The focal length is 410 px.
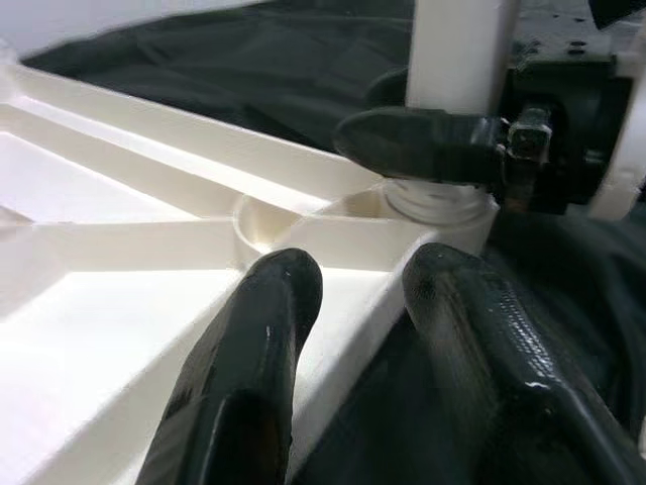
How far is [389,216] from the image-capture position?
176 millimetres

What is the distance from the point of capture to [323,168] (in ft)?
0.657

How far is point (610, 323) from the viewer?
0.154 m

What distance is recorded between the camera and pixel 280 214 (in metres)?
0.195

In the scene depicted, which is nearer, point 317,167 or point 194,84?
point 317,167

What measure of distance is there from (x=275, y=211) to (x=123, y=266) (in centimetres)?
7.3

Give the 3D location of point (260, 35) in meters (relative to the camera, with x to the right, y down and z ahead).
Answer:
(-0.065, -0.213, 0.421)

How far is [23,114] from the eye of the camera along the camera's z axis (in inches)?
11.79

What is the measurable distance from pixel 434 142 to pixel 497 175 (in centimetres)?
2.3

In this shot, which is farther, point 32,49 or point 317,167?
point 32,49

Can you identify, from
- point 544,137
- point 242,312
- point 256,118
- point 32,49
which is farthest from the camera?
point 32,49

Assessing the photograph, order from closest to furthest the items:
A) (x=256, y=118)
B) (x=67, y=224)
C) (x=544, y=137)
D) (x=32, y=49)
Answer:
(x=544, y=137), (x=67, y=224), (x=256, y=118), (x=32, y=49)

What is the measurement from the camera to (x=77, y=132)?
0.895 feet

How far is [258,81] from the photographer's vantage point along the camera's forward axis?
13.00 inches

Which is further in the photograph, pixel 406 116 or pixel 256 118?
pixel 256 118

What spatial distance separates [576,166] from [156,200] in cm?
20.6

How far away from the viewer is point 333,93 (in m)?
0.302

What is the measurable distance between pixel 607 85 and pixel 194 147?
19.8 centimetres

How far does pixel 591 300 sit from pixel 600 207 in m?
0.049

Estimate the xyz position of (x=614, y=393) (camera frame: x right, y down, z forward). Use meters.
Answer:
(0.099, 0.051, 0.139)

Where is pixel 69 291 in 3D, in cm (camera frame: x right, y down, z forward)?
(-11.3, 2.2, 18.2)

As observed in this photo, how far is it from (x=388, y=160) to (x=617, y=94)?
0.070 meters

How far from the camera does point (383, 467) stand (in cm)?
12.0
